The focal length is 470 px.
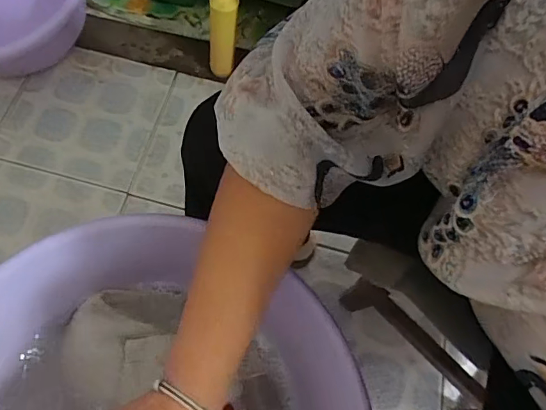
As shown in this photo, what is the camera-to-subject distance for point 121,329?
485 mm

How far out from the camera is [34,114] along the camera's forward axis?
0.900m

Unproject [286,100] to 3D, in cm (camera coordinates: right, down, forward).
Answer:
(0.8, -7.2, 32.0)

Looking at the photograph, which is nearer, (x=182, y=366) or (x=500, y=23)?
(x=500, y=23)

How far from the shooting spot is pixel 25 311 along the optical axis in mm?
430

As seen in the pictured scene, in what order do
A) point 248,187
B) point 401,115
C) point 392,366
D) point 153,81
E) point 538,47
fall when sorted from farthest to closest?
point 153,81
point 392,366
point 248,187
point 401,115
point 538,47

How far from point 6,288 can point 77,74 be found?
26.17 inches

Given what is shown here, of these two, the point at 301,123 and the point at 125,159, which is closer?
the point at 301,123

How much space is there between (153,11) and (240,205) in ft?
2.799

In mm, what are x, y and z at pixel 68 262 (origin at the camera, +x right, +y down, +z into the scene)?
(-191, 53, 429)

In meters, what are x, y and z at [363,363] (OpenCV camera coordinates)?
(0.143, 0.253, 0.812)

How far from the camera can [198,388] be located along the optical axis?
339 mm

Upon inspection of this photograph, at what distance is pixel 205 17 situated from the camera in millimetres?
1043

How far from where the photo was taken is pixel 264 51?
390mm

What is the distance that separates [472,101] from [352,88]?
0.070 m

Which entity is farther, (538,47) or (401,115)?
(401,115)

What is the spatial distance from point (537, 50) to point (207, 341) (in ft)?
0.882

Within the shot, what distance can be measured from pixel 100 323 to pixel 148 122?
1.786 ft

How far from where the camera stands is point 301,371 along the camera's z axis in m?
0.490

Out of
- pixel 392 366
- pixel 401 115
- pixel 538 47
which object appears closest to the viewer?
pixel 538 47

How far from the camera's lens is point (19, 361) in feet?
1.477

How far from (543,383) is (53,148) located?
2.770ft

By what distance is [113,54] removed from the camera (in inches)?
38.57
